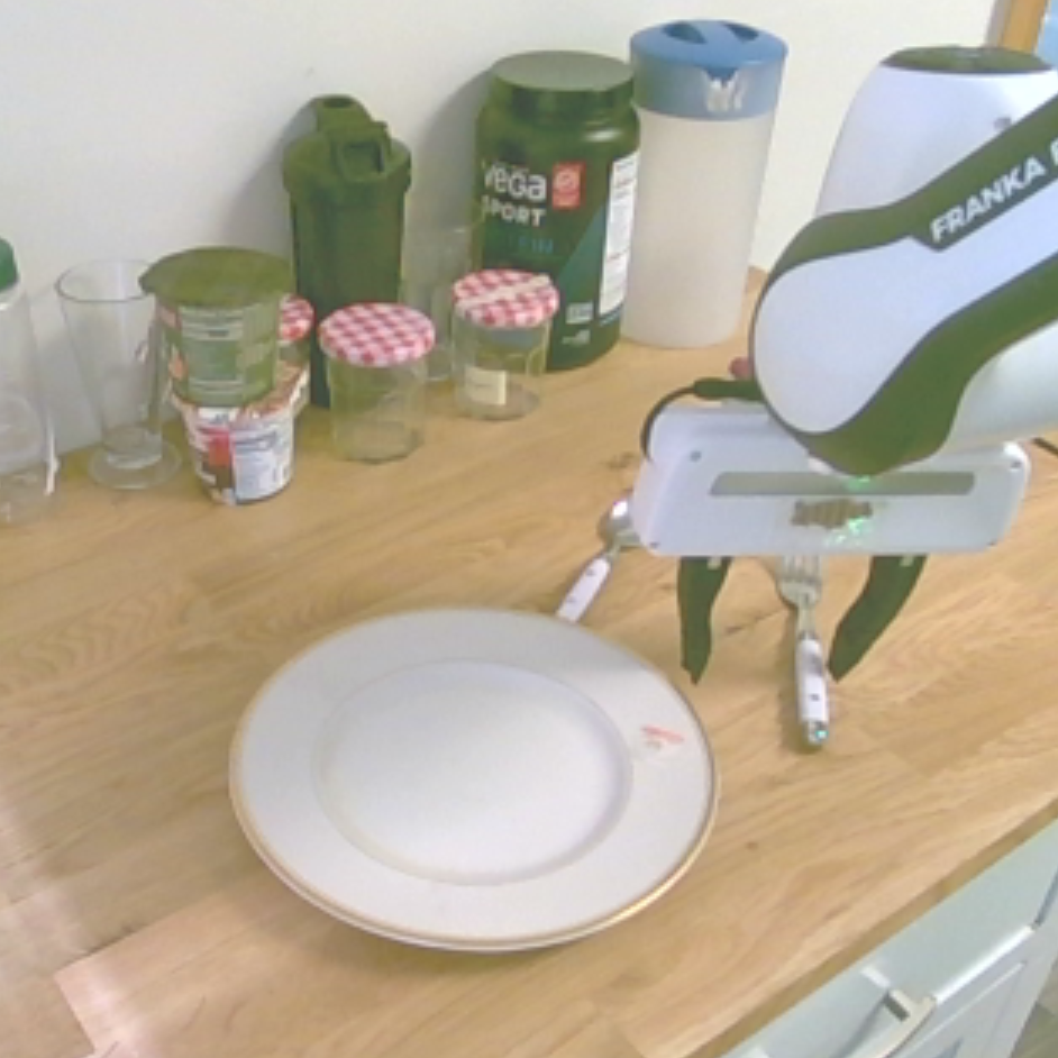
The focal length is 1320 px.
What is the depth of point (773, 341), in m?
0.505
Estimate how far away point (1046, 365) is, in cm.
47.9
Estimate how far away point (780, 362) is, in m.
0.503
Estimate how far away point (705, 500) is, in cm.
66.6
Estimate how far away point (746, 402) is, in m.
0.646
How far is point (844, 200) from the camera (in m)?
0.572
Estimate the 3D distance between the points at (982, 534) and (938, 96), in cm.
24.8
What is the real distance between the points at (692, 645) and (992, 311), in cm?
32.9
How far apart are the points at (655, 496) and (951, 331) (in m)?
0.229
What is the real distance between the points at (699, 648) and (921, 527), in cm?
13.2
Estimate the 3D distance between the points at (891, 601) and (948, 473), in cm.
8.6
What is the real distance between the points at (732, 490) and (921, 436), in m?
0.192
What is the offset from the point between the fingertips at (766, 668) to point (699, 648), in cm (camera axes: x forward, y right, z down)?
-2.8, -4.6, -1.3
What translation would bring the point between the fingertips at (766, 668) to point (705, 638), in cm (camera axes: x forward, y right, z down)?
-3.2, -4.4, -1.9
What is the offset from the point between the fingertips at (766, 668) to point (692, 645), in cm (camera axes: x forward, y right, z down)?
-2.9, -5.0, -1.5
